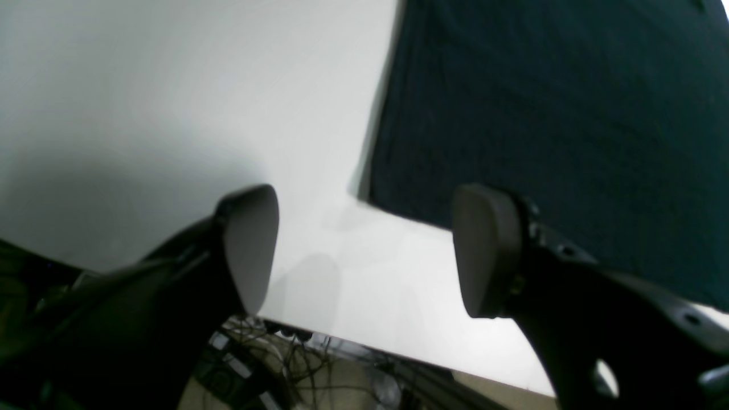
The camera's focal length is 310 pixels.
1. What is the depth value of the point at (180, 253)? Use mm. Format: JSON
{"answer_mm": 70}
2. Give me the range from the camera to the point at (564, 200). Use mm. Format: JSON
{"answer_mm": 234}
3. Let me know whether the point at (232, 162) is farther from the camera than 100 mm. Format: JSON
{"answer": true}
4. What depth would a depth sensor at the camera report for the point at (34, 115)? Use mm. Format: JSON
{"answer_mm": 151}
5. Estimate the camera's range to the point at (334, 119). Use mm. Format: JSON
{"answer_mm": 192}
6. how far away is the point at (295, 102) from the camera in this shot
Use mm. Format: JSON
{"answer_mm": 187}
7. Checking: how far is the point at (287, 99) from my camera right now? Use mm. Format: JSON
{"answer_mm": 187}
